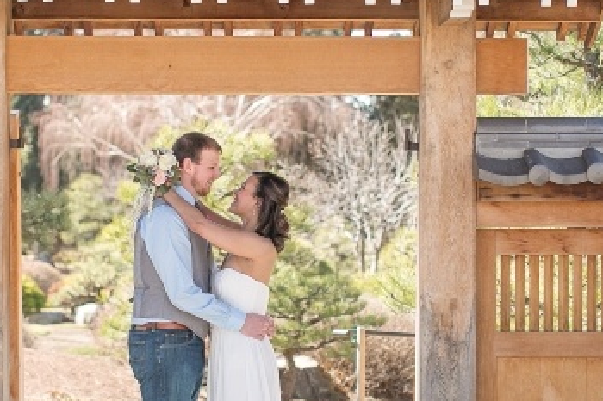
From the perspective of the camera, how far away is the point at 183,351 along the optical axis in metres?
5.70

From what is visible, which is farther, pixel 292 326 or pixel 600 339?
pixel 292 326

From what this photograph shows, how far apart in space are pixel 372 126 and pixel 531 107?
948 cm

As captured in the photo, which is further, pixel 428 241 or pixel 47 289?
pixel 47 289

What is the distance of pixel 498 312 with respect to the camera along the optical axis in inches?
239

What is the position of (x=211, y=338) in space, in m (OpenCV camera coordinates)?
(-0.37, 0.57, 5.83)

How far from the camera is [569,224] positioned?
598 centimetres

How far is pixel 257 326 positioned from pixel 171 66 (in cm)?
115

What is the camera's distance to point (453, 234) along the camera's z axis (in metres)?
5.86

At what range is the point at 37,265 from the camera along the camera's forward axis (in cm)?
2314

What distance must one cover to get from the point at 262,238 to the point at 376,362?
10.3 meters

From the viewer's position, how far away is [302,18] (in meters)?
6.42

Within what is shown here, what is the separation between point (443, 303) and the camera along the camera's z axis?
5.85 metres

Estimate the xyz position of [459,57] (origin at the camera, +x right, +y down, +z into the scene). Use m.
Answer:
(0.65, -0.59, 5.84)

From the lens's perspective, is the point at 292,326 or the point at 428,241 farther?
the point at 292,326

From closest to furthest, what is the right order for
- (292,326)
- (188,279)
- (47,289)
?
(188,279), (292,326), (47,289)

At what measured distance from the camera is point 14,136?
6165mm

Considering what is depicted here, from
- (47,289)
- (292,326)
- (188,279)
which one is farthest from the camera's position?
(47,289)

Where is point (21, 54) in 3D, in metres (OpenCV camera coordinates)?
(-1.18, -0.62, 5.87)

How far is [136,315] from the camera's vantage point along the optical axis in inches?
226

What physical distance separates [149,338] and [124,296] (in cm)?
996

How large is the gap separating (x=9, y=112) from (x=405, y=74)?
66.2 inches

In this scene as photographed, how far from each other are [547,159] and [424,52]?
2.18 feet
